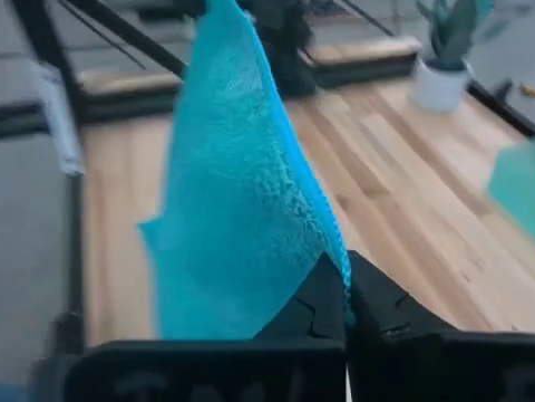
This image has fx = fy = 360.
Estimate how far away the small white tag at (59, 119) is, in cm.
48.8
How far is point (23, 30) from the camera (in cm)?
46.5
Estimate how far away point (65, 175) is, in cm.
51.0
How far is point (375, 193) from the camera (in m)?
0.528
